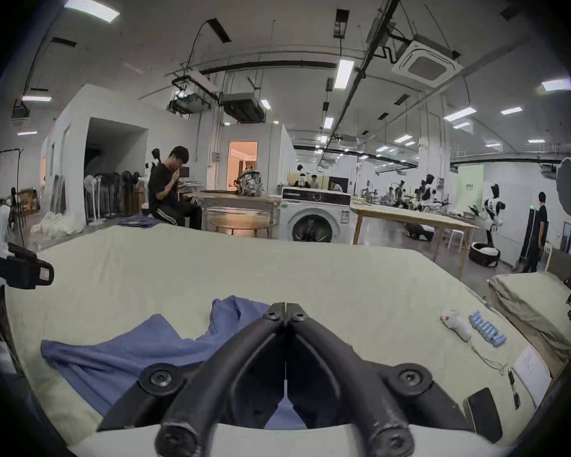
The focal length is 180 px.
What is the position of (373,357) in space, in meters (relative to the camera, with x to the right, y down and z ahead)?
(0.184, 0.270, 0.285)

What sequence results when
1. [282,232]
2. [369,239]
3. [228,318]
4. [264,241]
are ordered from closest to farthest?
1. [228,318]
2. [264,241]
3. [282,232]
4. [369,239]

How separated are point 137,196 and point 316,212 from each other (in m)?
4.79

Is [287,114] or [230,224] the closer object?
[230,224]

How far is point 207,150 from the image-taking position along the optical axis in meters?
5.53

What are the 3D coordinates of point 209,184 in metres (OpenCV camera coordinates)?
(-2.727, -1.572, 5.967)

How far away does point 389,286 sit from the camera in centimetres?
56.0

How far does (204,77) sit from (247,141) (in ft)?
10.51

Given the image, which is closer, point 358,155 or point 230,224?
point 230,224

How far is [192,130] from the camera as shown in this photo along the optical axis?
17.524ft

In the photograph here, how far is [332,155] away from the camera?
25.131 feet

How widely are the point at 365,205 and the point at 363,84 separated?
6494mm

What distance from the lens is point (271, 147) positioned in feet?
19.97

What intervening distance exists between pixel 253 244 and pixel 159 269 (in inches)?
19.23

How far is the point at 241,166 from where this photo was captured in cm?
684.5

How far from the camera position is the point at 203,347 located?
286 mm

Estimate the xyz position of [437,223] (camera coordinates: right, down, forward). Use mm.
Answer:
(1495, -43, 1354)

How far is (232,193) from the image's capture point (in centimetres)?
184.9

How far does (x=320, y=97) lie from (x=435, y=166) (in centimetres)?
570.1

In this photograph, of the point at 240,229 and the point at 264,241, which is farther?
the point at 240,229

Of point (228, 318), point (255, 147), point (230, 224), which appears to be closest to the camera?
point (228, 318)

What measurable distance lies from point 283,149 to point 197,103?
143.25 inches

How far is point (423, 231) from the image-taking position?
3.32 meters
